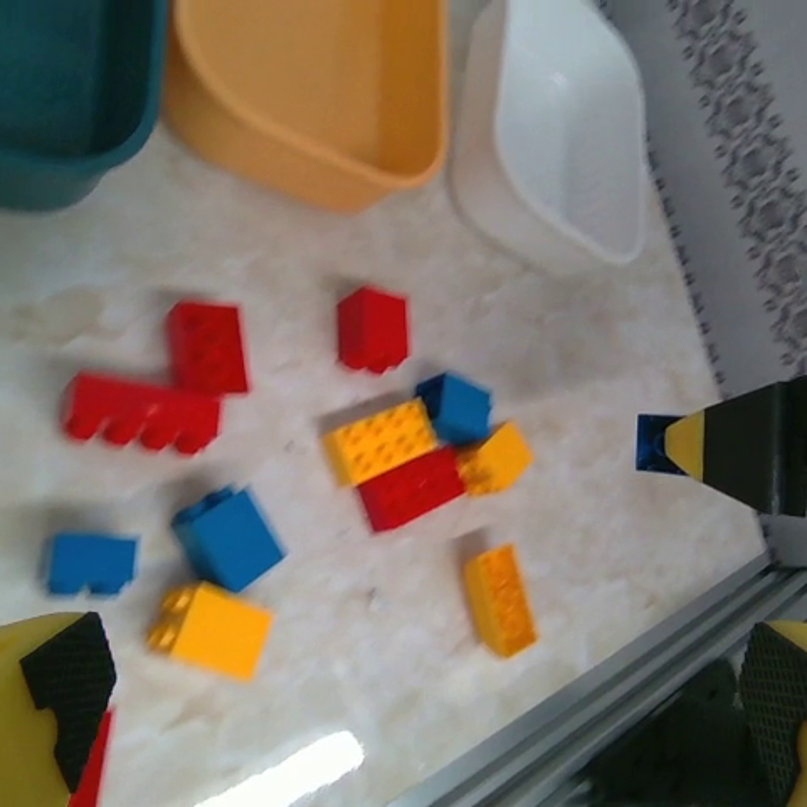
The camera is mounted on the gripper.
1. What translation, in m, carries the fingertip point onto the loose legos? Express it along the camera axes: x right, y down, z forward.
(-0.087, 0.023, 0.205)
